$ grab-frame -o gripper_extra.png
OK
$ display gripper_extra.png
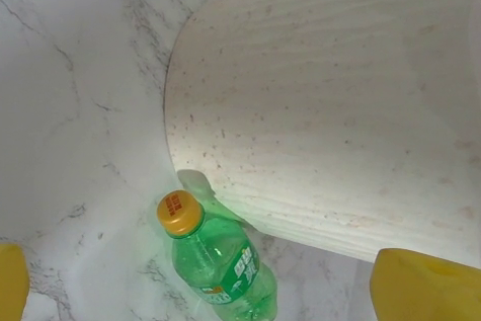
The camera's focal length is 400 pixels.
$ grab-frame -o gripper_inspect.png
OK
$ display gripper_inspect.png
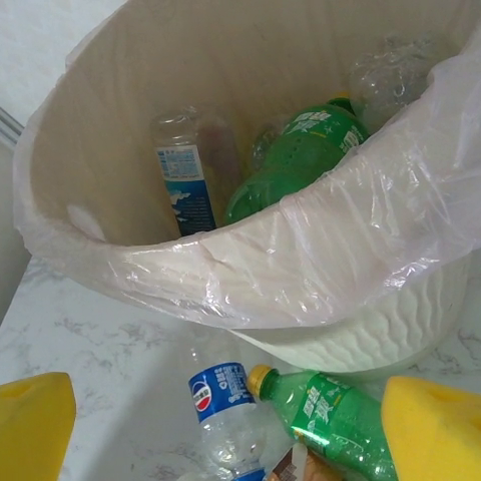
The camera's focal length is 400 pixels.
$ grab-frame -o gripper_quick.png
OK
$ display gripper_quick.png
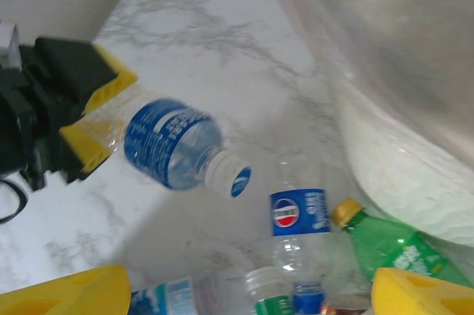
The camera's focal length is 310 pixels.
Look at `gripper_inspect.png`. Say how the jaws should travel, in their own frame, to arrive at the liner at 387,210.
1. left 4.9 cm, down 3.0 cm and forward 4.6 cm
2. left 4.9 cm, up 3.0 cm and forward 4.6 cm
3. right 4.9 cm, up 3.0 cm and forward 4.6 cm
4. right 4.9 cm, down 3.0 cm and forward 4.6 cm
3.
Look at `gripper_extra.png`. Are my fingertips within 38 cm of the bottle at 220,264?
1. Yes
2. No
1.
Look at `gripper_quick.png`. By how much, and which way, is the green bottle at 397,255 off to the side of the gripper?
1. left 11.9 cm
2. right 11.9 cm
2.
